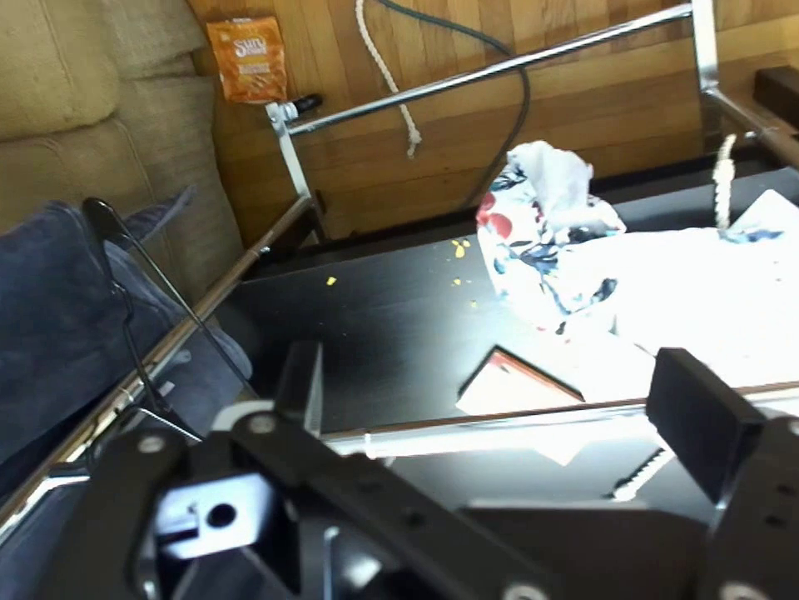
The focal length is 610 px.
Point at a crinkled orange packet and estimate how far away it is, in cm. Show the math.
Pixel: (248, 59)
Edge pixels: (215, 65), (285, 56)
Apparent span = √((285 − 215)² + (65 − 56)²) = 71 px
True span ≈ 14.3 cm
Distance = focal length × true span / apparent span = 610 × 14.3 / 71 = 122.9 cm
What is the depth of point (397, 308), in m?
0.856
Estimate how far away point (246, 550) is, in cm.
11.5
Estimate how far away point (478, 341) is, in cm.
85.1
